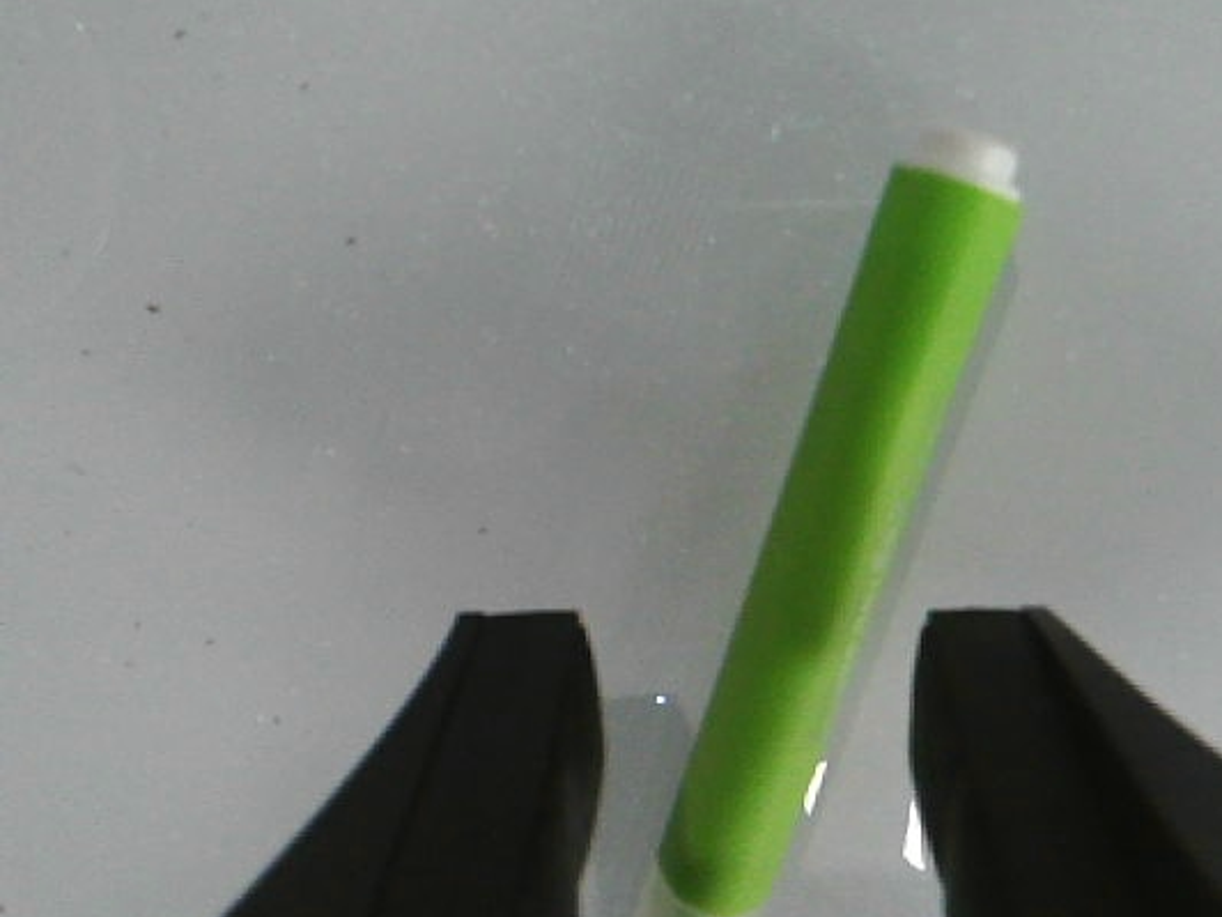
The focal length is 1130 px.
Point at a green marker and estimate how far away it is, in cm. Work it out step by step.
Location: (947, 219)
Endpoints: (766, 541), (884, 581)
Apparent size = sqrt((884 - 766)^2 + (581 - 541)^2) = 125 px
Actual size ≈ 1.5 cm
Distance = focal length * actual size / apparent size = 1130 * 1.5 / 125 = 13.6 cm
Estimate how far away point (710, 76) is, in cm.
14.2
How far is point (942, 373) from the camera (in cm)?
13.1
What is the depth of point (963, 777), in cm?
9.2
